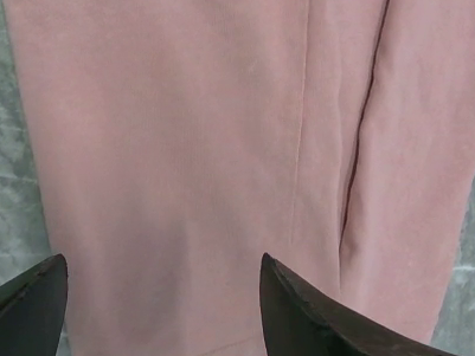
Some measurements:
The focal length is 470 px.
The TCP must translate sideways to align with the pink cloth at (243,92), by 32 millimeters to the right.
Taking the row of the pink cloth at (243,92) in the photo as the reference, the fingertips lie below it.
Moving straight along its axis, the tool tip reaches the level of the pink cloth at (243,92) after 80 millimeters.
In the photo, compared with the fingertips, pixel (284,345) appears lower.
